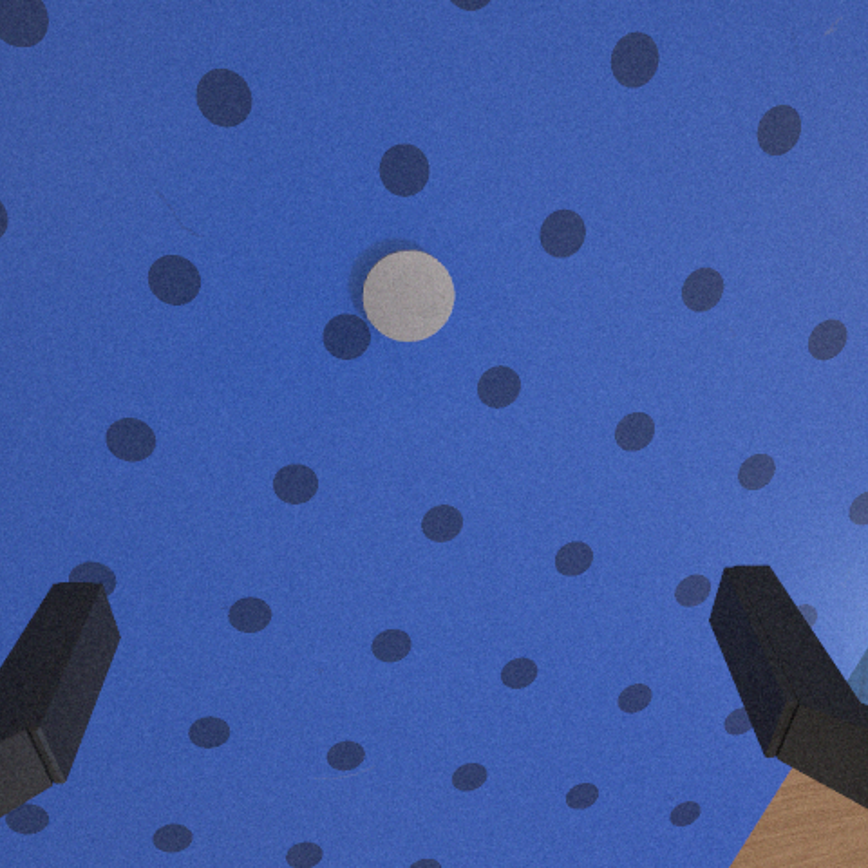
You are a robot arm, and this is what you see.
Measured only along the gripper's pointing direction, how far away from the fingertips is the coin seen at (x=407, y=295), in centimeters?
8.8 centimeters
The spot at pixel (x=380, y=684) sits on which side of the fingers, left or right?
left
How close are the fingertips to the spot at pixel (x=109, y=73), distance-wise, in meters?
0.119 meters
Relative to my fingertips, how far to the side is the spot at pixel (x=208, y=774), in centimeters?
left: 6.0 centimeters
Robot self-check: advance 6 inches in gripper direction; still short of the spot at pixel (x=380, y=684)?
no
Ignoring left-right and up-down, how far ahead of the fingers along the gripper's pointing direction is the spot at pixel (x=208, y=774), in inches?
2.1 inches
